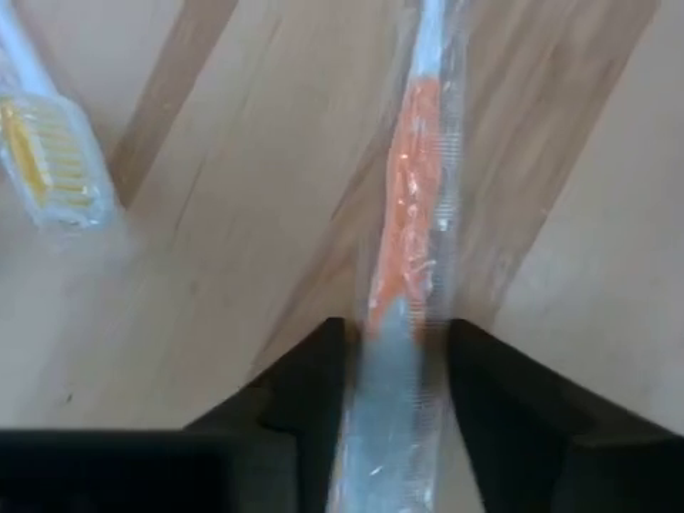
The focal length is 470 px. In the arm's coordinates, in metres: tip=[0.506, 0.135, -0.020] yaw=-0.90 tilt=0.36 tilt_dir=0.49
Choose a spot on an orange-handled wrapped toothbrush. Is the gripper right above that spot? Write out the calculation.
Orange-handled wrapped toothbrush: at (409, 257)
Where the gripper would land: (398, 337)
Offset right in the picture: about -0.001 m
Offset up in the picture: about 0.019 m
Picture right, in the arm's axes = (cos(yaw), sin(yaw)) = (cos(-0.90), sin(-0.90)) = (0.622, -0.783)
Picture up, in the arm's axes = (-sin(yaw), cos(yaw)) = (0.783, 0.622)
Move = offset right * picture right + offset up * picture up = -0.001 * (0.622, -0.783) + 0.019 * (0.783, 0.622) = (0.014, 0.013) m
New position = tip + move = (0.506, 0.135) + (0.014, 0.013) = (0.520, 0.148) m
Distance to move = sqrt(0.014^2 + 0.013^2) = 0.019 m
Lined up (within 0.02 m)? 0.019 < 0.02, so yes
